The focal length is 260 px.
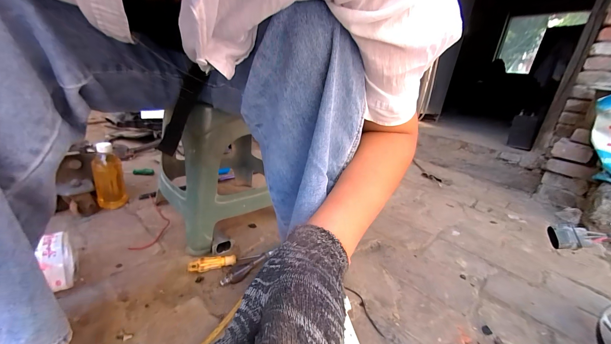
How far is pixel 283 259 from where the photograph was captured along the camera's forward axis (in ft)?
0.63

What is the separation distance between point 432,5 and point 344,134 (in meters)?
0.14

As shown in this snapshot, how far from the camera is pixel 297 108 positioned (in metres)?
0.26

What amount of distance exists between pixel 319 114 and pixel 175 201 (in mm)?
517

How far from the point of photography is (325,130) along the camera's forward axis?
0.24m

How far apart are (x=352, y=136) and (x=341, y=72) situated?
0.07m

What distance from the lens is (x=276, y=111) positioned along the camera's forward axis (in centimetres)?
27.1

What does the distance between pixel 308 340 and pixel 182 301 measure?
1.393 ft

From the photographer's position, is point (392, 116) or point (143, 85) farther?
point (143, 85)

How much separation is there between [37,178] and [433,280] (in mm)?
701

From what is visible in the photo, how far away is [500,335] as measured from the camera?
0.48m

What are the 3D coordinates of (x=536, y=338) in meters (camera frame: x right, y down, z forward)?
(0.435, 0.313, 0.485)

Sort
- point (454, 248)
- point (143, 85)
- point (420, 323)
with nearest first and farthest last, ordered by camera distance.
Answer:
point (143, 85)
point (420, 323)
point (454, 248)

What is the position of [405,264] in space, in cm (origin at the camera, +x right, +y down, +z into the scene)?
(25.0, 23.1, 64.6)

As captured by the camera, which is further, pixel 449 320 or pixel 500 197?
pixel 500 197

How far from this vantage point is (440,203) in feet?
3.28

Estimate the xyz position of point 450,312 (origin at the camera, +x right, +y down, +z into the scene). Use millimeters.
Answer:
(292, 282, 518)

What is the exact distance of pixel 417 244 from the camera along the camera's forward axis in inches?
28.68

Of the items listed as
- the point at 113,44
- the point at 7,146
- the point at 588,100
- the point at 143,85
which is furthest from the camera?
the point at 588,100

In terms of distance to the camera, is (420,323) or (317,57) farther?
(420,323)

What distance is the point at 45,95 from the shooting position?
0.22 m

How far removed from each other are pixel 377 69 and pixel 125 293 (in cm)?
55.6

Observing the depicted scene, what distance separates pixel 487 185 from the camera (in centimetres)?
125.1
